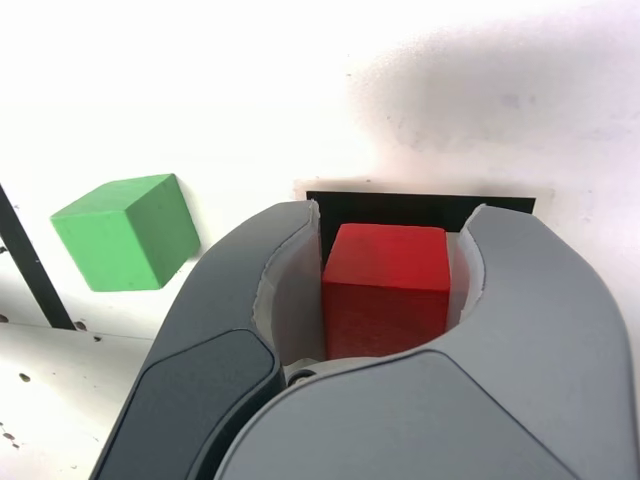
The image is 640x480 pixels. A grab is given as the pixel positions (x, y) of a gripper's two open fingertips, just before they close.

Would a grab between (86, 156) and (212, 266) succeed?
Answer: Yes

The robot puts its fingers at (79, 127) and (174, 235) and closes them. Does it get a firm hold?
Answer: No

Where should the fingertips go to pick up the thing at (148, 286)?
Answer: [[82, 163], [201, 274]]

